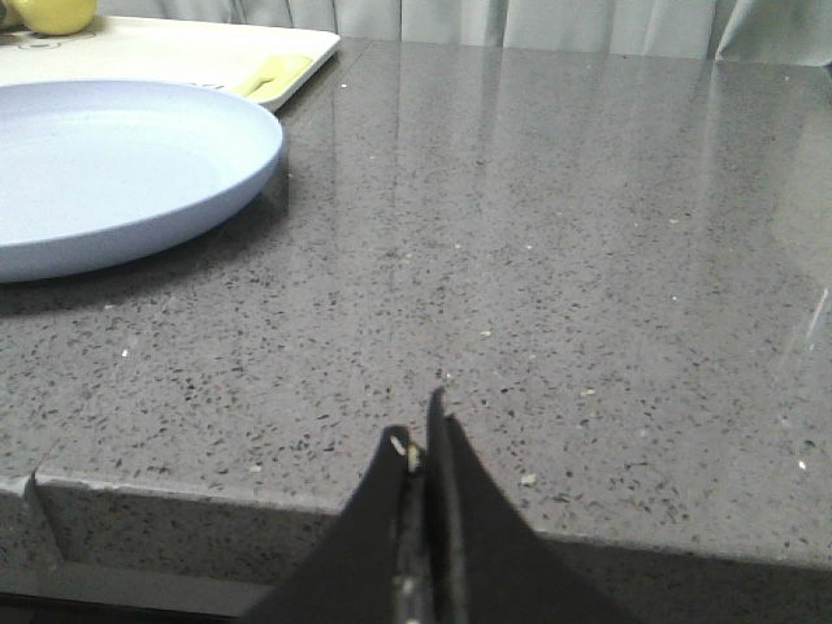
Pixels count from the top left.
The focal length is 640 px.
the plate seen at column 120, row 169 side relative to gripper (left/right): left
TCP advance needed to reach the plate seen at column 120, row 169: 0.27 m
the plate seen at column 120, row 169 vertical displacement from end effector boresight, wrist camera: up 0.01 m
